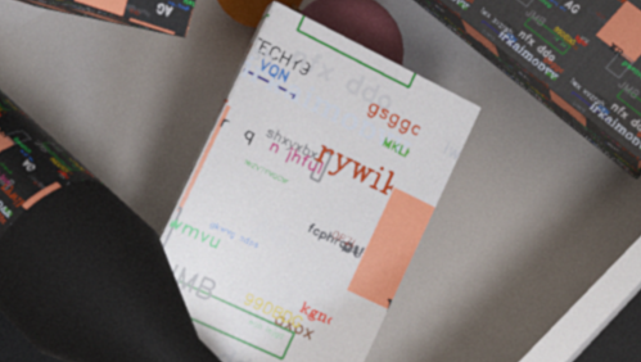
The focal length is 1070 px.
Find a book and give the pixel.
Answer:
(308, 206)

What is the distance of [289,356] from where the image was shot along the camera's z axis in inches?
21.52

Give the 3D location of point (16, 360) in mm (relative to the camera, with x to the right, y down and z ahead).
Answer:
(-160, 94, 558)

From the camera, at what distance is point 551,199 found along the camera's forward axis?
65.6 cm

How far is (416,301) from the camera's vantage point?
611 millimetres

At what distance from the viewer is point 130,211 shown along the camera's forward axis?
494 mm

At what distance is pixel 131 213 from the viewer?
492 millimetres

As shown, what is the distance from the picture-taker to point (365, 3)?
62.5 centimetres

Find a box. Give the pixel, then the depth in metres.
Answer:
(546, 17), 0.630 metres

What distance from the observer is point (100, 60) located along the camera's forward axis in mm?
671

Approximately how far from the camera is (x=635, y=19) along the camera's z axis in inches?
24.29

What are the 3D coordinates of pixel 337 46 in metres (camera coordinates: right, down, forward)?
(0.008, -0.069, 0.546)

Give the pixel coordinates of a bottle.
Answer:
(31, 227)
